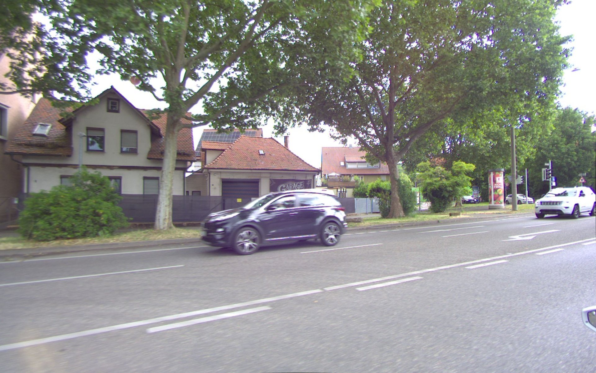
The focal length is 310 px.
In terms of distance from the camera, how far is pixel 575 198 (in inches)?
705

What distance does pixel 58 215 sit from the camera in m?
10.0

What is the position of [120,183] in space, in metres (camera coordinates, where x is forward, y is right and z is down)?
(17.47, -10.26, -0.30)

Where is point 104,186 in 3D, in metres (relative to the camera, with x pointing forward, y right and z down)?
(11.75, -7.54, -0.08)

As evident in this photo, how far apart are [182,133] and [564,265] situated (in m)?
19.6

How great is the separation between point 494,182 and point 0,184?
40811mm

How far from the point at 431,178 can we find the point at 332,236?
74.8ft

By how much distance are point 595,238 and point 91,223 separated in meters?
16.6

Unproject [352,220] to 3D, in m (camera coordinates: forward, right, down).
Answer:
(9.80, 1.68, 0.98)

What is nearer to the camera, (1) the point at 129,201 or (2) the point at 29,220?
(2) the point at 29,220

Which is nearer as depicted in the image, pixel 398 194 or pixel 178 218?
pixel 178 218

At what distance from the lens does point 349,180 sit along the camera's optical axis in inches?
2060

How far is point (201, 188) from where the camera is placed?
28255 millimetres

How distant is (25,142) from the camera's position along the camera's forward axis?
1569cm

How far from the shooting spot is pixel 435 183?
29021mm

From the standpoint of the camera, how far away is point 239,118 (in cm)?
1694

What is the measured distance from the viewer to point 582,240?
9.22 metres

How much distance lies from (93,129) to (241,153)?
11.8 m

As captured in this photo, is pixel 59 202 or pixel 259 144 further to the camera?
pixel 259 144

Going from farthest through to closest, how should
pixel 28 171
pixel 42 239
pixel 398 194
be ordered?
pixel 398 194 > pixel 28 171 > pixel 42 239

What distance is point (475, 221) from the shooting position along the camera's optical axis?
16.1m

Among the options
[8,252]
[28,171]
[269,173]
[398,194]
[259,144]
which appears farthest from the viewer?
[259,144]

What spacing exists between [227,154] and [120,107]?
9.92 meters
